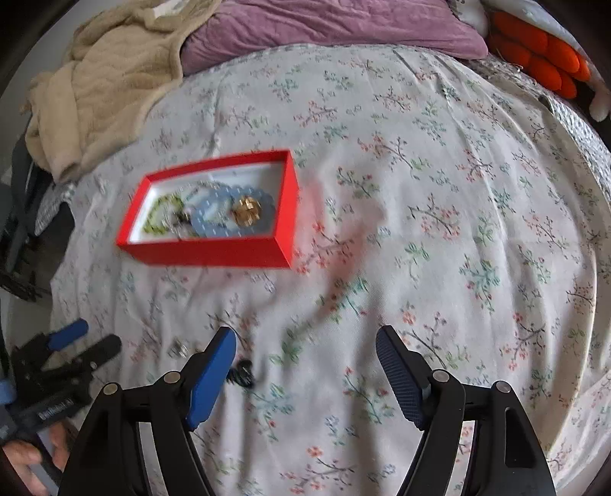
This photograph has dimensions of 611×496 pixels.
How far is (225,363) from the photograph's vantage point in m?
0.097

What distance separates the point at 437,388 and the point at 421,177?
21.9 cm

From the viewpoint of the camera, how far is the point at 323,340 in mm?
176

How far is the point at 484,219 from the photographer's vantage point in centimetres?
18.6

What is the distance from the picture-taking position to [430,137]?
0.227m

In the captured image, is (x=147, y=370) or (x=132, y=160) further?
(x=132, y=160)

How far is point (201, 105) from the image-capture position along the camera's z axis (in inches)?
11.58

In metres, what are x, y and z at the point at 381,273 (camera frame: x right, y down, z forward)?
(0.060, 0.004, 0.180)

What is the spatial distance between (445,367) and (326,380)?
9.6 cm

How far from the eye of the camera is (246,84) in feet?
0.930

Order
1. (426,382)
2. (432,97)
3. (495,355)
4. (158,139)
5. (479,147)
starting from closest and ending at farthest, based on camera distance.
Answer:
(426,382) → (495,355) → (479,147) → (432,97) → (158,139)

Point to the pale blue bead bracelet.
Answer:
[214, 218]

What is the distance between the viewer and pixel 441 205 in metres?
0.201

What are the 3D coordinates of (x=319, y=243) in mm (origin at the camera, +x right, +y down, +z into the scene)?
(12, -22, 213)

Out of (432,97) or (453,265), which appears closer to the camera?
(453,265)

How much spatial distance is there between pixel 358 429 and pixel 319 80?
16.72 inches

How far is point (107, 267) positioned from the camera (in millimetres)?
247

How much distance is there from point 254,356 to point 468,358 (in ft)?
0.582
